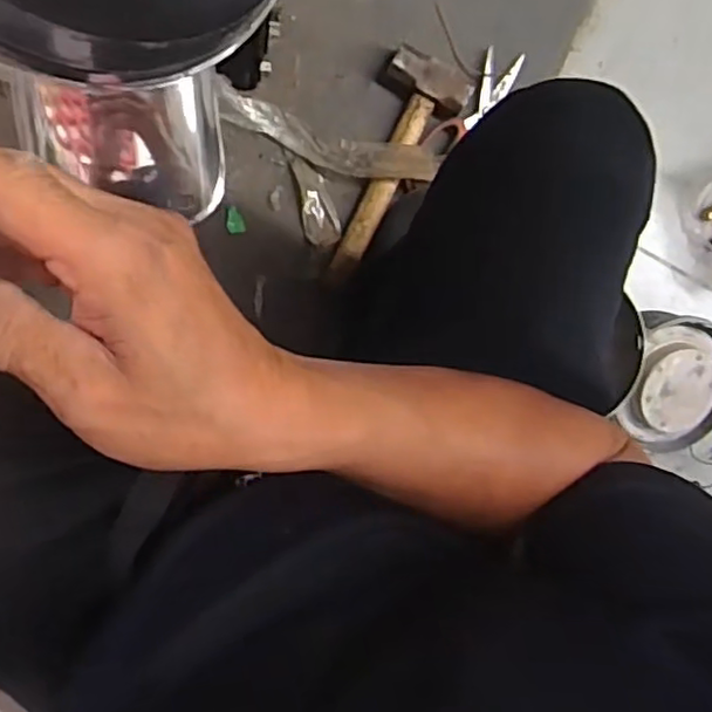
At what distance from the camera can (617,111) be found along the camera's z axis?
0.476 meters

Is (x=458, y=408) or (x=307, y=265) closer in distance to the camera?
(x=458, y=408)

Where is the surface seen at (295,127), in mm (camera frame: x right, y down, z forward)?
(-73, -277, 878)

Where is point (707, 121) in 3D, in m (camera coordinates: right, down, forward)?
(0.485, -0.324, 1.002)

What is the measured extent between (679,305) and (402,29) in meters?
0.526

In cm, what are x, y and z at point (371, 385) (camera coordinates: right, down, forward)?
(0.7, 1.3, 31.6)

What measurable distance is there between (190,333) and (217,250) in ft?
2.211

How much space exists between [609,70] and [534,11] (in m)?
0.137

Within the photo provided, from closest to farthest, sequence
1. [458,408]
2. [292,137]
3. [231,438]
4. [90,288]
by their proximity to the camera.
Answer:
[90,288], [231,438], [458,408], [292,137]

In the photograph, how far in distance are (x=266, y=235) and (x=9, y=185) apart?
68.0cm

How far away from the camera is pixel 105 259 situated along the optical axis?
222mm

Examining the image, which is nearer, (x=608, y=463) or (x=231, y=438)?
(x=231, y=438)

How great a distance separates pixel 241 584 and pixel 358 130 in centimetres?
66.6

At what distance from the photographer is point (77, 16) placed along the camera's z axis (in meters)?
0.291

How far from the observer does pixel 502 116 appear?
0.518 meters

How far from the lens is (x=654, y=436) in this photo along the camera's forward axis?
98.4 centimetres

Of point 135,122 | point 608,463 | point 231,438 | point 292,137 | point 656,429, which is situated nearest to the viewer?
point 231,438

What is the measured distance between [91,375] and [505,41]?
83.8cm

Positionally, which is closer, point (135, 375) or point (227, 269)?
point (135, 375)

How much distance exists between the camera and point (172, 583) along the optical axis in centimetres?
37.9

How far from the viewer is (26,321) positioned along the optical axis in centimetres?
23.4

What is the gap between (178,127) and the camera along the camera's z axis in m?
0.418

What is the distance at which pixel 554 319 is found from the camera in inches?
20.27
